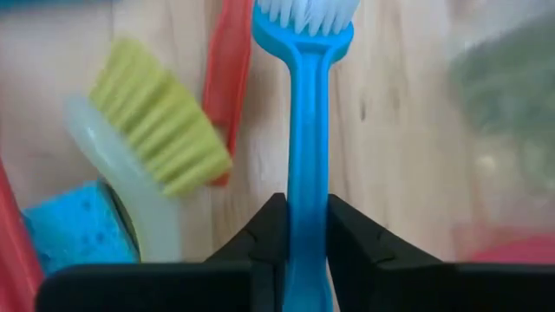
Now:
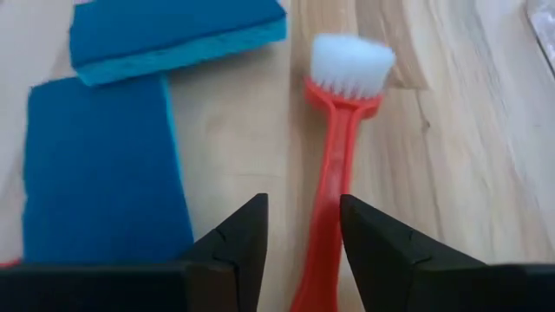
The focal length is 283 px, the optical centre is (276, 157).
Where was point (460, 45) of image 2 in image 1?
out of view
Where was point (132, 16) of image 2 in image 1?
out of view
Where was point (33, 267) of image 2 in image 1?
on the gripper
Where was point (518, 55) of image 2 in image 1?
out of view
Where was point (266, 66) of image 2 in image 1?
out of view
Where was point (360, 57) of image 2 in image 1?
out of view
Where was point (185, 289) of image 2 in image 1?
on the gripper
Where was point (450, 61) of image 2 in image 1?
out of view
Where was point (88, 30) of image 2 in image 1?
out of view
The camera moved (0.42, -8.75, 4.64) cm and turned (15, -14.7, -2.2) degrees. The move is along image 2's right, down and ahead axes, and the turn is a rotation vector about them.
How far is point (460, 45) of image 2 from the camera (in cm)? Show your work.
Match in image 1: out of view, so can't triangulate
Depth by eye: about 18.4 cm
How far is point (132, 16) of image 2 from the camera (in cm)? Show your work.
Match in image 1: out of view, so can't triangulate
Depth by eye: about 15.1 cm
